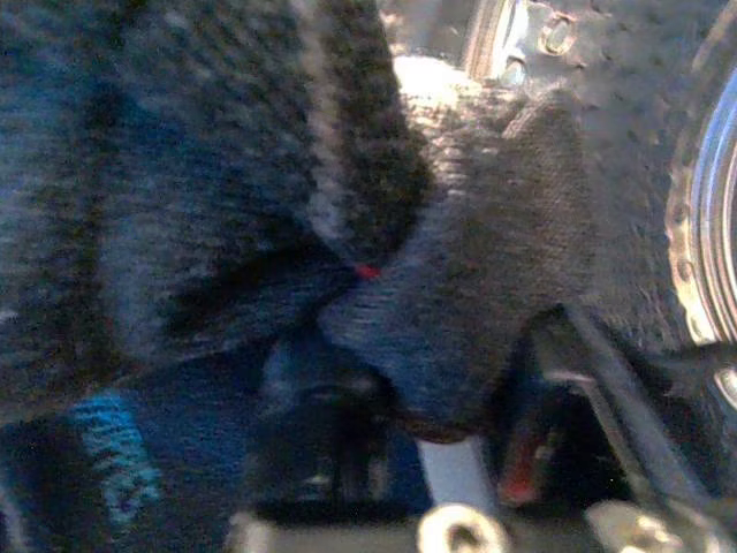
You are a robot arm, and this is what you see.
Depth to point column 473, row 389, please. A rough figure will do.
Answer: 62 millimetres
Depth to the dark blue-grey knitted garment near column 461, row 288, please. A rough figure will do.
Answer: 56 millimetres
Depth to point column 335, row 351, please. A rough figure will do.
Answer: 59 millimetres
Depth to point column 485, row 366, please. A rough figure will do.
Answer: 61 millimetres
